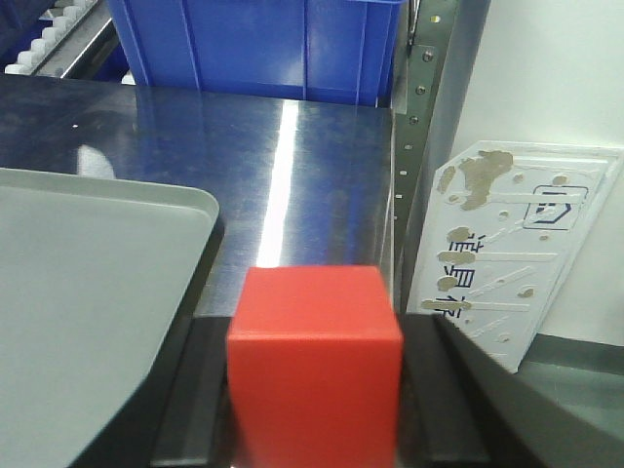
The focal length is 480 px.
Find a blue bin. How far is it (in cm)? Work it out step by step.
Location: (295, 49)
Opposite edges: (126, 52), (392, 52)
Span in pixels = 392 - 126 = 266 px
True span: about 31.6 cm
Distance = focal length * true span / span in pixels = 480 * 31.6 / 266 = 57.0 cm
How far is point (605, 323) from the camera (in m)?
1.054
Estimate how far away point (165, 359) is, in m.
0.094
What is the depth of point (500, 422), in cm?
6.9
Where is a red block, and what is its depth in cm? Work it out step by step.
Location: (315, 340)
Opposite edges: (228, 367), (400, 367)
Span in pixels = 400 - 228 = 172 px
True span: about 3.1 cm
Distance = focal length * true span / span in pixels = 480 * 3.1 / 172 = 8.7 cm
